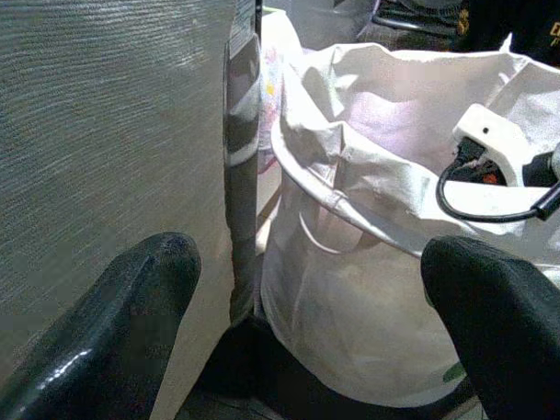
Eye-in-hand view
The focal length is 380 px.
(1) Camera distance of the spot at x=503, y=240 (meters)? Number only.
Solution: 0.263
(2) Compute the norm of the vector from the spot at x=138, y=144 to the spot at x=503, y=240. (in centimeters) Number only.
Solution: 24.6
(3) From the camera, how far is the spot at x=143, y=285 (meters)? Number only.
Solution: 0.072
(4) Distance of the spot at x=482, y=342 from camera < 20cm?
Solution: yes
